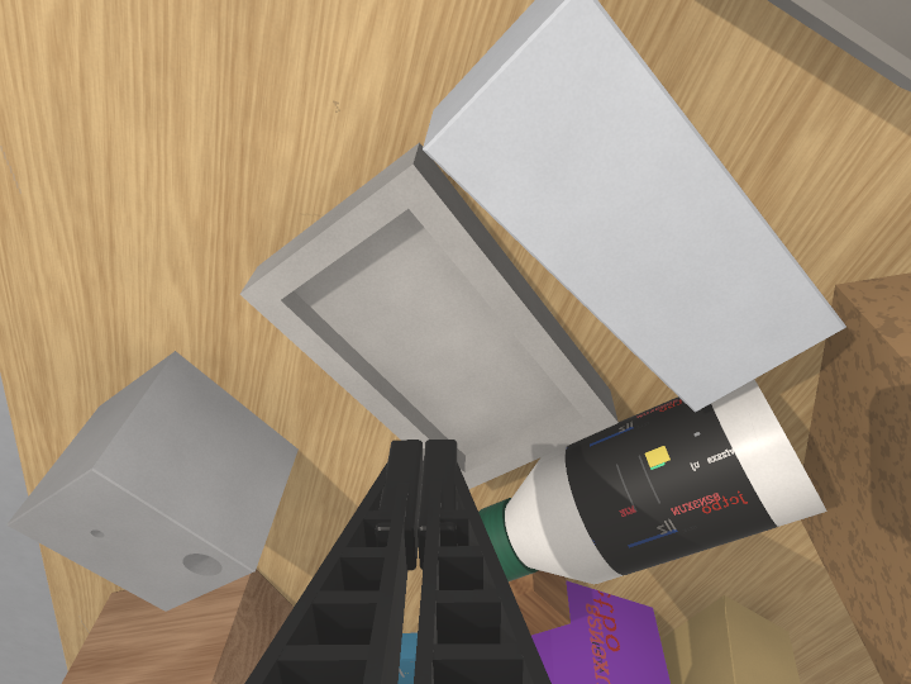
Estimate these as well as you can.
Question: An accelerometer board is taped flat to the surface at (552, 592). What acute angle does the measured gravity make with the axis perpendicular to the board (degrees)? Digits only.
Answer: 90

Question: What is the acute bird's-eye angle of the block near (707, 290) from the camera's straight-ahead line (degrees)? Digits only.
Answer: 49

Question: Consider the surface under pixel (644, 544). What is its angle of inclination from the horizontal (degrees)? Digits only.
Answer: 11

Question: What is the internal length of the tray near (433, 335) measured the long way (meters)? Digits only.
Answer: 0.097

